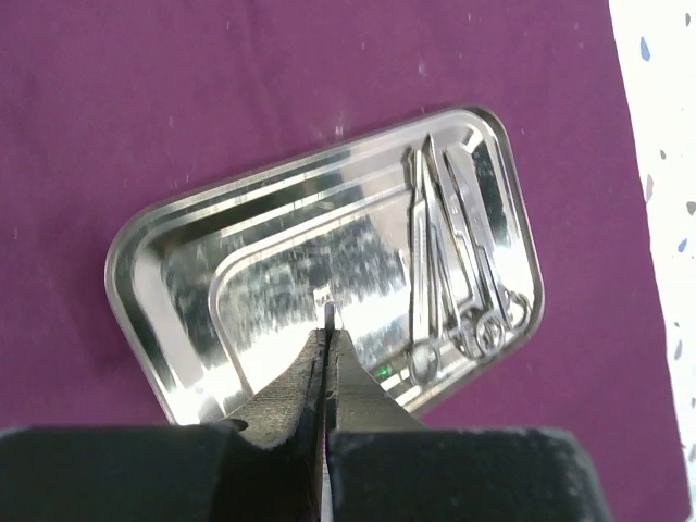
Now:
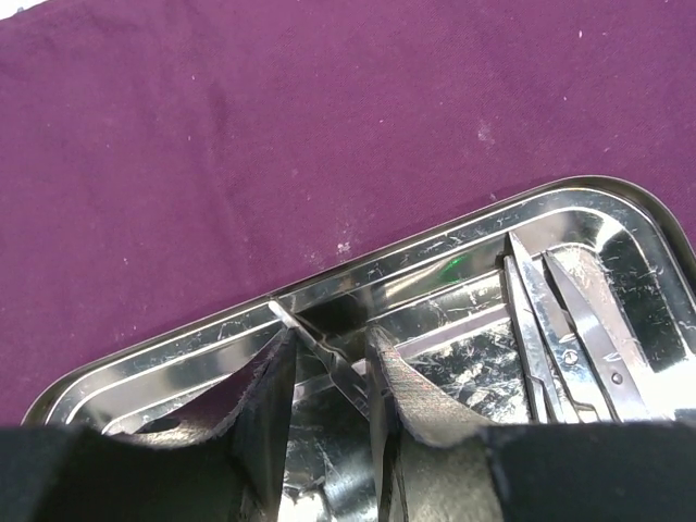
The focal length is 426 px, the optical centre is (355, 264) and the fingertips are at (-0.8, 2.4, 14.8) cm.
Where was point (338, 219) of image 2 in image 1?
[335, 110]
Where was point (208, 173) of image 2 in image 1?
[244, 58]
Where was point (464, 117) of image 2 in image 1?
[412, 55]
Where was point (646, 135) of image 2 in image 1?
[495, 87]
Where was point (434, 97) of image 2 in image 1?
[395, 36]
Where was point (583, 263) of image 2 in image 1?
[463, 157]
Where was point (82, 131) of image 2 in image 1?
out of view
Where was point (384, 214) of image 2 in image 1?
[363, 112]
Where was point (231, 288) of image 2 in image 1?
[265, 150]
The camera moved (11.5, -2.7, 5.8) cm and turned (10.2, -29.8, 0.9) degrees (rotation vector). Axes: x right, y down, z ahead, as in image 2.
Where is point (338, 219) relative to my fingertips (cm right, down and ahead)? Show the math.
Same point in image 1: (335, 110)
Lens distortion: small
Corrected for the turn = (335, 110) rotated by (-10.2, 29.8, -0.9) degrees = (566, 179)
Shift in x = 566 − 338 = 228 px
Pixels from centre = 566 − 355 = 211 px
Depth = (focal length × move right − pixels from centre × move ahead) / shift = (426 × 11.5 − 211 × 5.8) / 228 = (4899 − 1223.8) / 228 = 3675.2 / 228 = 16.1 cm
Right of the camera = (x − centre x) × depth / focal length = (338 − 355) × 16.1 / 426 = -0.6 cm
Down from the camera = (y − centre y) × depth / focal length = (219 − 264) × 16.1 / 426 = -1.7 cm
Offset = (right, down, depth) − fingertips = (-0.6, -1.7, 16.1) − (-0.8, 2.4, 14.8) = (0.2, -4.1, 1.3) cm
Between the fingers? no
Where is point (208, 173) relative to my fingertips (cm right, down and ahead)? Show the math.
Same point in image 1: (244, 58)
Lens distortion: small
Corrected for the turn = (244, 58) rotated by (-10.2, 29.8, -0.9) degrees = (469, 146)
Shift in x = 469 − 208 = 261 px
Pixels from centre = 469 − 355 = 114 px
Depth = (focal length × move right − pixels from centre × move ahead) / shift = (426 × 11.5 − 114 × 5.8) / 261 = (4899 − 661.2) / 261 = 4237.8 / 261 = 16.2 cm
Right of the camera = (x − centre x) × depth / focal length = (208 − 355) × 16.2 / 426 = -5.6 cm
Down from the camera = (y − centre y) × depth / focal length = (173 − 264) × 16.2 / 426 = -3.5 cm
Offset = (right, down, depth) − fingertips = (-5.6, -3.5, 16.2) − (-0.8, 2.4, 14.8) = (-4.8, -5.9, 1.4) cm
Between the fingers? no
